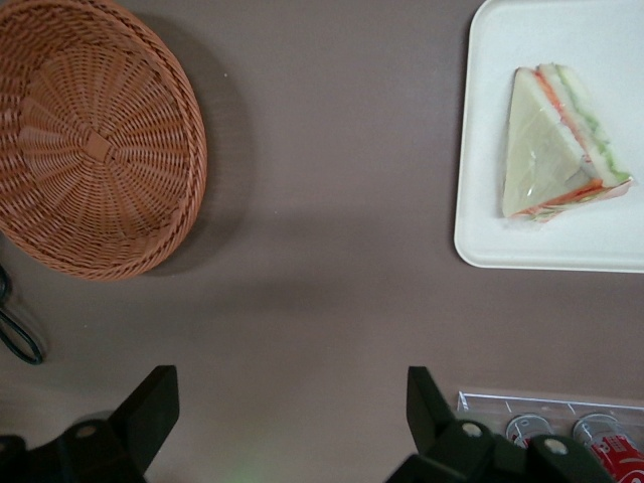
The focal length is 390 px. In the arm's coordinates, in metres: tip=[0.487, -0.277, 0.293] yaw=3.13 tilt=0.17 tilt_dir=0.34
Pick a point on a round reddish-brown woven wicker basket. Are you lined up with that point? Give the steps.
Round reddish-brown woven wicker basket: pixel (104, 161)
Spot straight below the gripper: (352, 236)
Error right in the image ≈ -0.287 m
Error up in the image ≈ 0.087 m
Image right, in the arm's axes = (cos(yaw), sin(yaw)) = (cos(3.13), sin(3.13)) = (-1.000, 0.012)
Image up, in the arm's axes = (-sin(yaw), cos(yaw)) = (-0.012, -1.000)
Move = error right × image right + error up × image up = -0.287 × (-1.000, 0.012) + 0.087 × (-0.012, -1.000) = (0.286, -0.090) m
Target = tip + move = (0.487, -0.277) + (0.286, -0.090) = (0.773, -0.367) m
Length of the move = √(0.286² + (-0.090)²) = 0.300 m
Lined up (within 0.02 m)? 0.300 ≥ 0.02, so no
